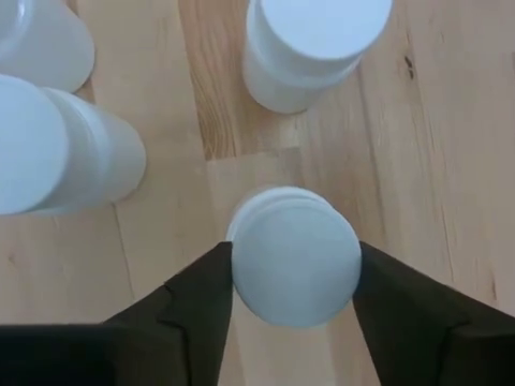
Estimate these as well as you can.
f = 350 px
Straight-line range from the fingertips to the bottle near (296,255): 0.012 m.
